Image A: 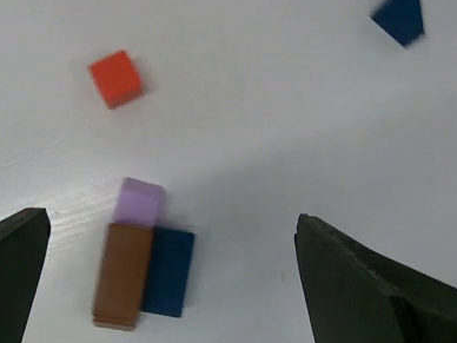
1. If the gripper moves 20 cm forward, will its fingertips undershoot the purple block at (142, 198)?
No.
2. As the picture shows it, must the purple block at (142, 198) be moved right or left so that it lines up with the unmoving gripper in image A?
right
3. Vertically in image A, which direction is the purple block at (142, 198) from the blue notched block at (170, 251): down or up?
up
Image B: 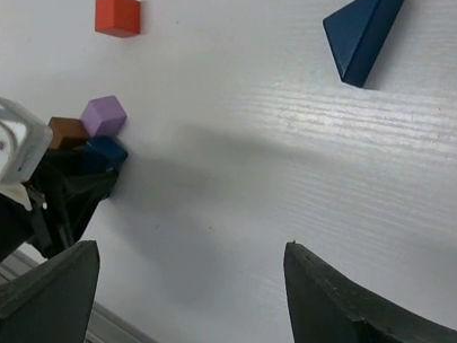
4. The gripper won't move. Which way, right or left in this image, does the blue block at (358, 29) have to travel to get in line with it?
left
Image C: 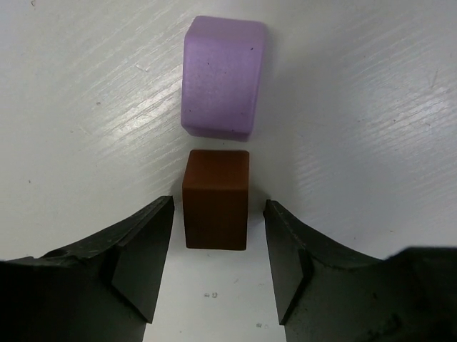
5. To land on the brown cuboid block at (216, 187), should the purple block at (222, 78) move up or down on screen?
down
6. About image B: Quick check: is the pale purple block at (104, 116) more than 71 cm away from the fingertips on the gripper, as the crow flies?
No.
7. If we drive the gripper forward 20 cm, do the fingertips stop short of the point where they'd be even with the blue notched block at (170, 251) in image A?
No.
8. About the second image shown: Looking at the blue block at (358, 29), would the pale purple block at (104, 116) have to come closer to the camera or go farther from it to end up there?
closer
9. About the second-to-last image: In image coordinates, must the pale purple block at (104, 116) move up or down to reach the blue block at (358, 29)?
up
